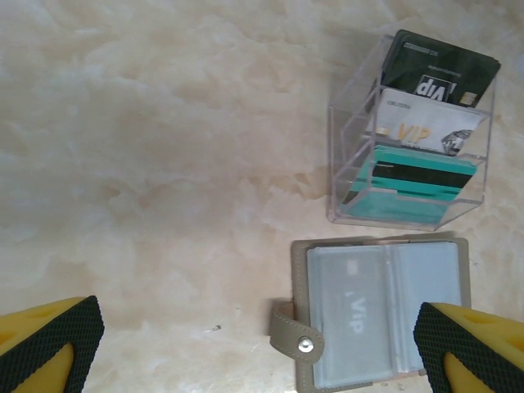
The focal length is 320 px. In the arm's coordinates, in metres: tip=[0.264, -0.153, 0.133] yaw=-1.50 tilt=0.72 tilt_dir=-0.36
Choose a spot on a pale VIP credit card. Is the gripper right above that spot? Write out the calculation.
Pale VIP credit card: at (422, 123)
Going straight down, the gripper lands at: (193, 285)
Gap right in the image ≈ 0.145 m
Gap up in the image ≈ 0.111 m
Image right, in the arm's axes = (cos(yaw), sin(yaw)) = (cos(-1.50), sin(-1.50)) = (0.071, -0.997)
Image up, in the arm's axes = (-sin(yaw), cos(yaw)) = (0.997, 0.071)
Move = gap right · image right + gap up · image up = 0.145 · (0.071, -0.997) + 0.111 · (0.997, 0.071) = (0.121, -0.137) m
Target = tip + move = (0.264, -0.153) + (0.121, -0.137) = (0.385, -0.290) m
Length of the move = √(0.121² + (-0.137)²) = 0.183 m
Lined up (within 0.02 m)? 0.183 ≥ 0.02, so no
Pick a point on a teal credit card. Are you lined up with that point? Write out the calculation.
Teal credit card: at (412, 173)
Going straight down, the gripper lands at: (193, 285)
Gap right in the image ≈ 0.142 m
Gap up in the image ≈ 0.076 m
Image right, in the arm's axes = (cos(yaw), sin(yaw)) = (cos(-1.50), sin(-1.50)) = (0.071, -0.997)
Image up, in the arm's axes = (-sin(yaw), cos(yaw)) = (0.997, 0.071)
Move = gap right · image right + gap up · image up = 0.142 · (0.071, -0.997) + 0.076 · (0.997, 0.071) = (0.086, -0.136) m
Target = tip + move = (0.264, -0.153) + (0.086, -0.136) = (0.350, -0.289) m
Length of the move = √(0.086² + (-0.136)²) = 0.161 m
Lined up (within 0.02 m)? 0.161 ≥ 0.02, so no
